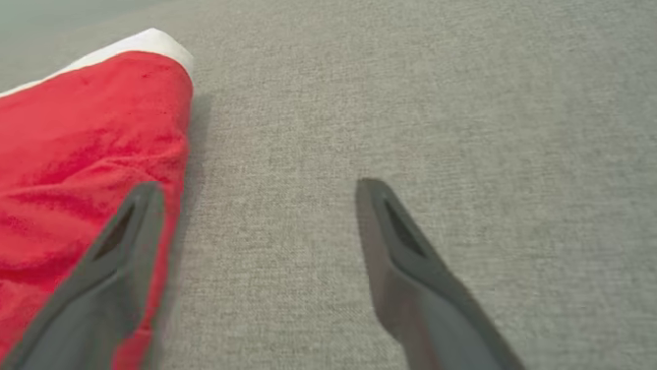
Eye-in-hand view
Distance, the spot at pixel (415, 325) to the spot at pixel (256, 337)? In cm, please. The spot at pixel (415, 325) and the spot at pixel (256, 337) sit about 8.9 centimeters from each other.
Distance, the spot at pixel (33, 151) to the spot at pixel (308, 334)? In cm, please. The spot at pixel (33, 151) and the spot at pixel (308, 334) sit about 12.1 centimeters from each other.
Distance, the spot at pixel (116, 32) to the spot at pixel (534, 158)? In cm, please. The spot at pixel (116, 32) and the spot at pixel (534, 158) sit about 30.1 centimeters from each other.
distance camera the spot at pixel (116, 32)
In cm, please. Seen from the camera, the spot at pixel (116, 32) lies at a depth of 34.5 centimeters.
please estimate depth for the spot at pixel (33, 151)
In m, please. The spot at pixel (33, 151) is at a depth of 0.169 meters.
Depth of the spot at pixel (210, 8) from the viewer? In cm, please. Measured from the camera, the spot at pixel (210, 8) is 32.8 centimeters away.
